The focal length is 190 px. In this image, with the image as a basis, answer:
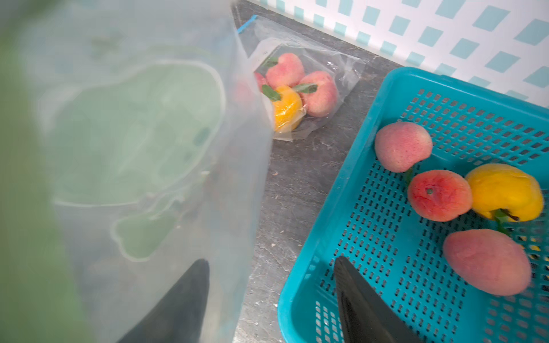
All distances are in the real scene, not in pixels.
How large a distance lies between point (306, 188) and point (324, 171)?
44mm

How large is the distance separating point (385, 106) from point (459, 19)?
0.236 metres

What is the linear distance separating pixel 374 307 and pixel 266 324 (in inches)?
10.35

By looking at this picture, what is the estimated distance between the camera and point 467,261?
0.757ft

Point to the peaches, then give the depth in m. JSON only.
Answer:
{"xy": [439, 195], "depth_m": 0.251}

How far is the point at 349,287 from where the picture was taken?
8.2 centimetres

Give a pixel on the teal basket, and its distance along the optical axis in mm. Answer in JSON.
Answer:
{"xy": [416, 267], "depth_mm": 276}

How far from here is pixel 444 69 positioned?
1.335ft

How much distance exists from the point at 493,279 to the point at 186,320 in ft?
1.057

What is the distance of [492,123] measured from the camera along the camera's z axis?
0.855 feet

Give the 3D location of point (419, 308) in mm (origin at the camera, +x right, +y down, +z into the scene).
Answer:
(202, 180, 260)

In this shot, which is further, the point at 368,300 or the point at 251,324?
the point at 251,324

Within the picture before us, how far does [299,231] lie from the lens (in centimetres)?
31.1

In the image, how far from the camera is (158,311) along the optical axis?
0.068 m

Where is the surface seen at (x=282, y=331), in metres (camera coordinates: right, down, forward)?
(0.011, 0.145, 0.181)

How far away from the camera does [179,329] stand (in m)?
0.078

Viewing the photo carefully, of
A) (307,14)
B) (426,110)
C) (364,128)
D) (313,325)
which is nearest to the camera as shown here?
(313,325)

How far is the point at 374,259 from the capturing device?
0.284 meters
